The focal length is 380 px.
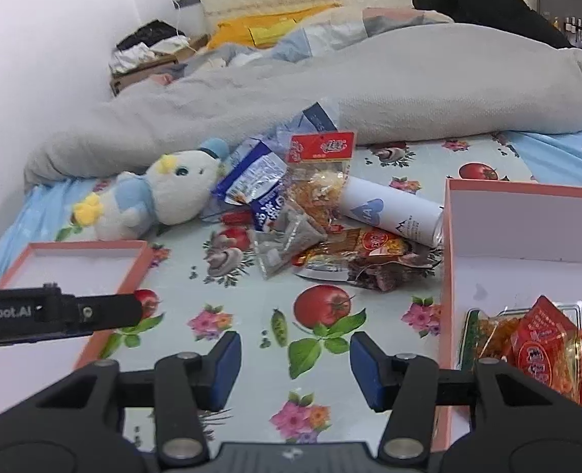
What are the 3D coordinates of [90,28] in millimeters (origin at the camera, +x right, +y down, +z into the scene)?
(-1033, -1087, 1535)

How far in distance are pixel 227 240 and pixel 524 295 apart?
1.375 ft

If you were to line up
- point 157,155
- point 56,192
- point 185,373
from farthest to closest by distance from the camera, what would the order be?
point 56,192, point 157,155, point 185,373

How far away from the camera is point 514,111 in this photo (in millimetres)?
614

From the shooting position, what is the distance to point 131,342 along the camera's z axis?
1.435ft

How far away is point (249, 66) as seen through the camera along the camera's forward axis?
3.203 feet

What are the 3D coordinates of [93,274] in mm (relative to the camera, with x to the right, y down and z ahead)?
(-322, 60, 553)

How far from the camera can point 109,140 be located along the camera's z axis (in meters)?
0.761

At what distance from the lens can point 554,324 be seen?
29.5 centimetres

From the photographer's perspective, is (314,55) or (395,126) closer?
(395,126)

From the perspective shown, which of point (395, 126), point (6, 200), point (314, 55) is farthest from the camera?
point (6, 200)

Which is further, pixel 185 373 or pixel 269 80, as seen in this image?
pixel 269 80

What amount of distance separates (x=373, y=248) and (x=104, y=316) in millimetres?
350

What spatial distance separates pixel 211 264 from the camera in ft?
1.737

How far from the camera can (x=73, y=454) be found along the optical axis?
0.047 metres

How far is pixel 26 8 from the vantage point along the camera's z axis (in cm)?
109.5

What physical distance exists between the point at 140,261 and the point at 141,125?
0.399 metres

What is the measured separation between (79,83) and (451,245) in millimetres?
1842

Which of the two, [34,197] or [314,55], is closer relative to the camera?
[34,197]

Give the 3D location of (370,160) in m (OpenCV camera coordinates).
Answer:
(0.141, -0.137, 0.657)

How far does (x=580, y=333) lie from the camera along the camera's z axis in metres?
0.272

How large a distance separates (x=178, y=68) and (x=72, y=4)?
808mm

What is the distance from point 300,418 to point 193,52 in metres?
1.909
